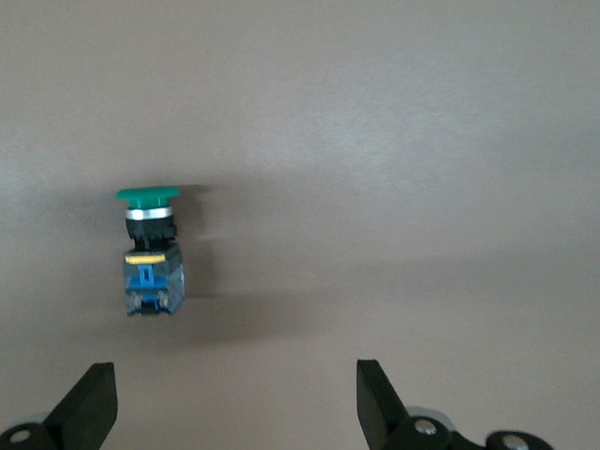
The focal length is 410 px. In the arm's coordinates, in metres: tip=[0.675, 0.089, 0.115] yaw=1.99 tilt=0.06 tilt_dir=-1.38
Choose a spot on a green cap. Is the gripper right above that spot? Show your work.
Green cap: at (144, 198)
Spot straight below the gripper: (256, 288)
Offset right in the picture ≈ -0.065 m
Offset up in the picture ≈ 0.064 m
Picture right, in the arm's axes = (cos(yaw), sin(yaw)) = (cos(1.99), sin(1.99)) = (-0.407, 0.913)
Picture up, in the arm's axes = (-sin(yaw), cos(yaw)) = (-0.913, -0.407)
Move = offset right × picture right + offset up × picture up = -0.065 × (-0.407, 0.913) + 0.064 × (-0.913, -0.407) = (-0.032, -0.085) m
New position = tip + move = (0.675, 0.089) + (-0.032, -0.085) = (0.643, 0.004) m
Distance to move = √((-0.032)² + (-0.085)²) = 0.091 m
Lined up (within 0.02 m)? 0.091 ≥ 0.02, so no
